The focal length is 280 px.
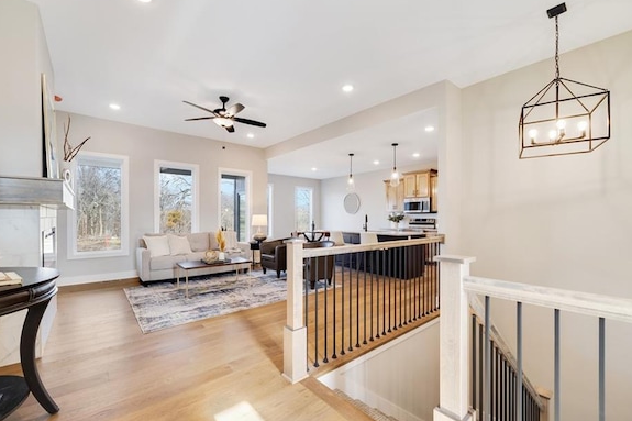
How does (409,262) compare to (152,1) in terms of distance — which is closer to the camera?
(152,1)

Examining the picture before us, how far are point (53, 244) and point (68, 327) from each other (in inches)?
41.7

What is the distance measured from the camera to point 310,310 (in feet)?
12.1

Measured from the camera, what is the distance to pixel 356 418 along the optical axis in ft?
5.74

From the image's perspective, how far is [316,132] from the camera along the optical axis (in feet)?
18.4

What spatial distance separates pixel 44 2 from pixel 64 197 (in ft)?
5.47

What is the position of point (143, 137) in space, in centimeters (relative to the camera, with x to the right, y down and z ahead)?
(-333, -140, 550)

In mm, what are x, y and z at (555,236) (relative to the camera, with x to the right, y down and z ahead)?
(2681, 296, 3073)

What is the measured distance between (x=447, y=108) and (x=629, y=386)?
348 cm

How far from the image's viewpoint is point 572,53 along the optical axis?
3.02m

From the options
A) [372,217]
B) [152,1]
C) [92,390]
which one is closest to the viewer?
[92,390]

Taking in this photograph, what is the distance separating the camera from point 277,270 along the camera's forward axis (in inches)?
206

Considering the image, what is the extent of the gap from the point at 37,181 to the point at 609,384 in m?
5.59

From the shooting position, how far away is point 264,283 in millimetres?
5013

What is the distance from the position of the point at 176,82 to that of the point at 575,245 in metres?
5.11

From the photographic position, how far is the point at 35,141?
2468mm

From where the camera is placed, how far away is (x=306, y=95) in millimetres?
4103

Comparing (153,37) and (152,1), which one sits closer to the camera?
(152,1)

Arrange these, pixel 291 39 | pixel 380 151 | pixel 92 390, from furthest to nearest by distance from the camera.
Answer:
pixel 380 151, pixel 291 39, pixel 92 390

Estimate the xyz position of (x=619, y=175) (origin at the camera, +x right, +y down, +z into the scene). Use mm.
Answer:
(2992, -345, 2716)

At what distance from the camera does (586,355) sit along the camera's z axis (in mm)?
2889

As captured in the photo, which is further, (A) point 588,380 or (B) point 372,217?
(B) point 372,217

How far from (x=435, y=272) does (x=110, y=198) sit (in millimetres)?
5865
